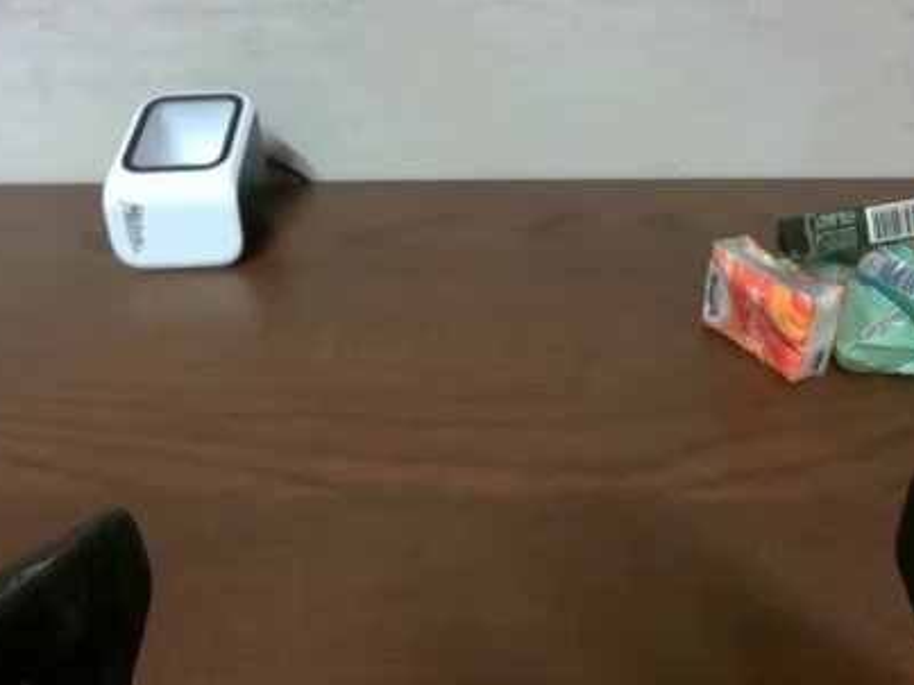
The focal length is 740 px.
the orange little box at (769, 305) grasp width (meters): 0.070
